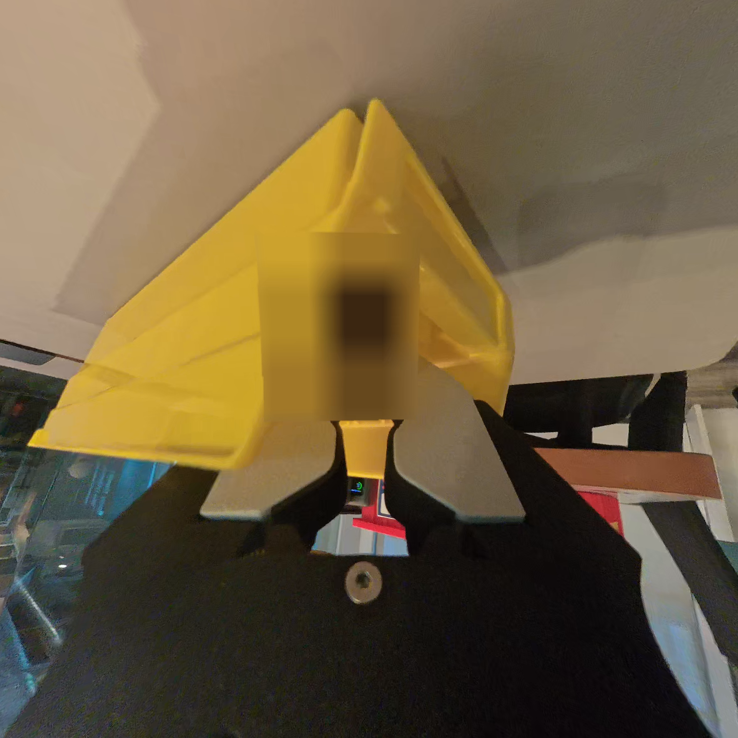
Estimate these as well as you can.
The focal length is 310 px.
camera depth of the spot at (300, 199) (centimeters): 8.1
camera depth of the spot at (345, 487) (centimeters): 8.0
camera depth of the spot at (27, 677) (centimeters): 293.0
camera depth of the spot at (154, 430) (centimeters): 8.8
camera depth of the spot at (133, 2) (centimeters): 7.4
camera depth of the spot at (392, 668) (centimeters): 4.1
